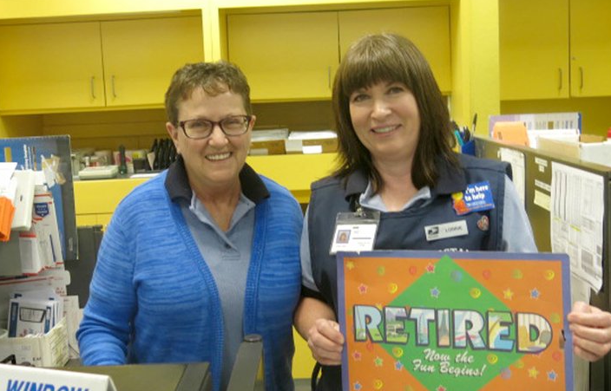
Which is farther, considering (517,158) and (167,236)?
(517,158)

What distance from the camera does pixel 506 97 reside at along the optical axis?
368 centimetres

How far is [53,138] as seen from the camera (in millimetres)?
2235

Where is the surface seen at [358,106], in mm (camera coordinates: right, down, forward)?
(102, -174, 1276)

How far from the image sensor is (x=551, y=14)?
12.0 ft

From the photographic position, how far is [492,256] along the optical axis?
1016 mm

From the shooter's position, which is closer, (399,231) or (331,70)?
(399,231)

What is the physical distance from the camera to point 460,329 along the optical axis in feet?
3.38

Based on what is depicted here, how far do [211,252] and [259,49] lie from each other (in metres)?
2.36

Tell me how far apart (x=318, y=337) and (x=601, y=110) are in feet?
11.2

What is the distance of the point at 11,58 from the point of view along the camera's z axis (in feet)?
12.1

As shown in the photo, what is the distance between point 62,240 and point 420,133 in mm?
1286

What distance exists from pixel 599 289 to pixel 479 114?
2284mm

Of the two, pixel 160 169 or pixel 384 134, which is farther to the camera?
pixel 160 169

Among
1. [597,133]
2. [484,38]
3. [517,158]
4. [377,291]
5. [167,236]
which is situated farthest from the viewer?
[597,133]

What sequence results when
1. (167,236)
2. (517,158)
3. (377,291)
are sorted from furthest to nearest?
(517,158) → (167,236) → (377,291)

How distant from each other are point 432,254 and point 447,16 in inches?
109

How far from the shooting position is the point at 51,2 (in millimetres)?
3370

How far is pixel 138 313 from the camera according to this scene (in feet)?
4.71

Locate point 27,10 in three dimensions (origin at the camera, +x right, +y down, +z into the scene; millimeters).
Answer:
(-1436, -954, 3378)

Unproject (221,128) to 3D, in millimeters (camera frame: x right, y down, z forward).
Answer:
(-178, -142, 1389)

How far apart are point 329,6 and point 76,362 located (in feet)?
7.42

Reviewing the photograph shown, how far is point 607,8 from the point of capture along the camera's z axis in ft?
11.9
